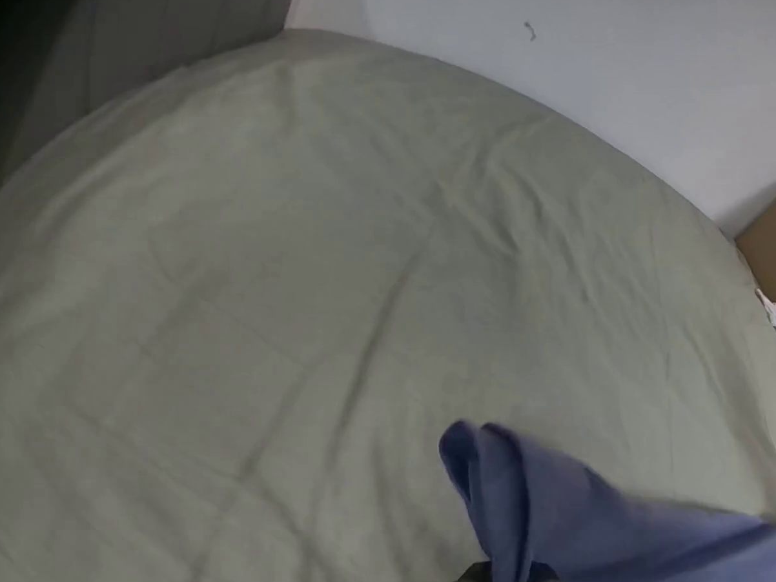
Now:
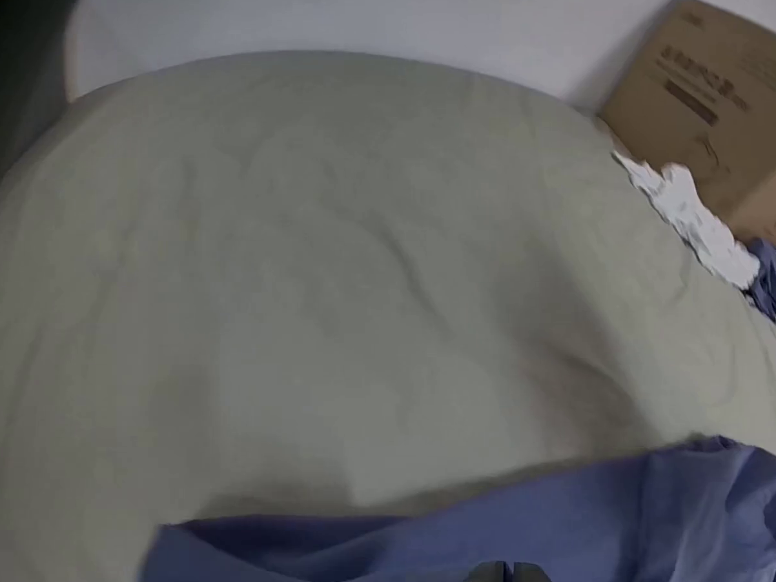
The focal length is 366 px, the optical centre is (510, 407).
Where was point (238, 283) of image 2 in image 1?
[623, 332]
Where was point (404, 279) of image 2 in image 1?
[704, 373]
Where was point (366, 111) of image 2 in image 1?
[625, 203]
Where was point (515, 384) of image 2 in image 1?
[755, 463]
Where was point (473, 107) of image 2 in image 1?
[678, 223]
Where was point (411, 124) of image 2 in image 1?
[657, 230]
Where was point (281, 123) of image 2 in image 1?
[576, 185]
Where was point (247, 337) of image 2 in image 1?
[643, 380]
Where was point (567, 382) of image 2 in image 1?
[771, 469]
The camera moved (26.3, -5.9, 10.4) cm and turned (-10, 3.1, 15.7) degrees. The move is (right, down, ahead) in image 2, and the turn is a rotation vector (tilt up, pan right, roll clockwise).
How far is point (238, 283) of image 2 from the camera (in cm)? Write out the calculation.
Match in image 1: (623, 332)
Lens distortion: too large to triangulate
Depth: about 21.6 cm
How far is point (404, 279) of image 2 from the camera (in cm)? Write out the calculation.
Match in image 1: (704, 373)
Lens distortion: too large to triangulate
Depth: about 27.8 cm
